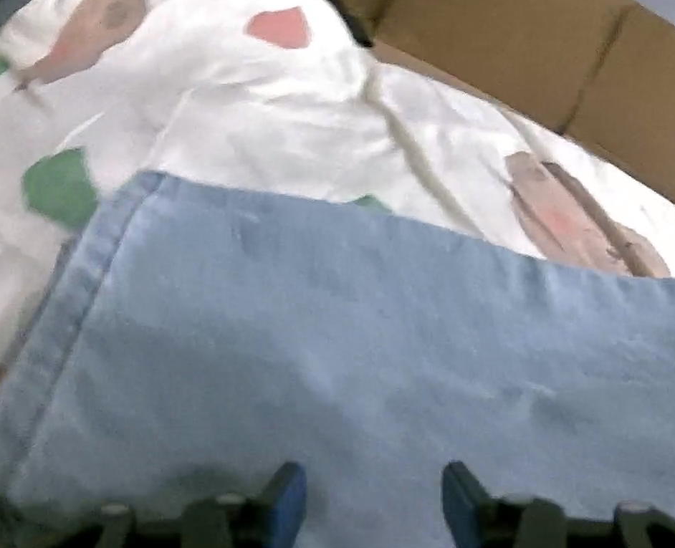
Between the spot at (482, 43) and the spot at (188, 23), how far is it? Measure in centimetres.
Answer:
40.8 centimeters
State how much farther from the camera the spot at (592, 43) is than the spot at (188, 23). Measure in centimetres.
Answer:
14.0 centimeters
Is the spot at (101, 544) nearer to the camera than the spot at (668, 119), or the other way round?
Answer:
the spot at (101, 544)
Measure how far the spot at (592, 43) and the spot at (668, 119) are from each other. Measure in centimetres.
Answer:
14.3 centimeters
In terms of distance from the camera, by what margin does the spot at (482, 43) exceed the spot at (344, 72)? Measure in centimetres.
Answer:
15.8 centimeters
21 centimeters: is the spot at (82, 202) farther than that from the camera?
Answer:
yes
